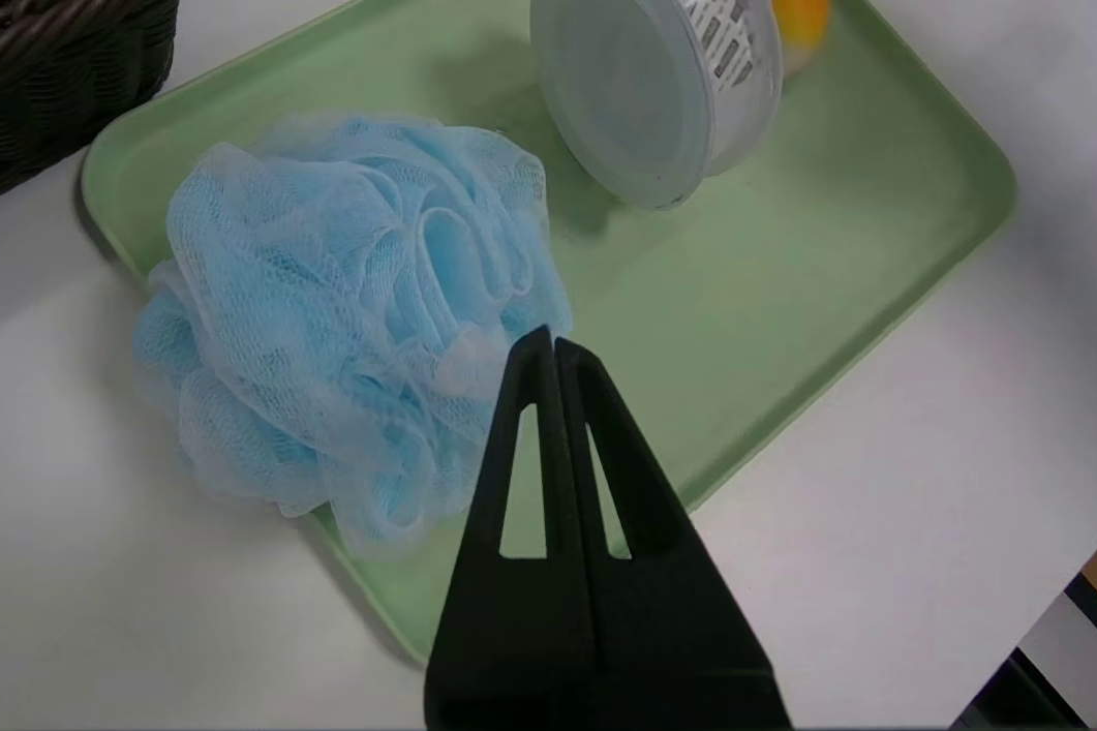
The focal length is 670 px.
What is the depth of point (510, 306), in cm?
19.2
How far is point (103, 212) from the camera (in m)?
0.264
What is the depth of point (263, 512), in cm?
25.5
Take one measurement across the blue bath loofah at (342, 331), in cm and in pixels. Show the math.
True size ≈ 12.1 cm
Edge pixels: (272, 501), (430, 121)
Apparent size = √((430 - 272)² + (501 - 121)²) = 412 px
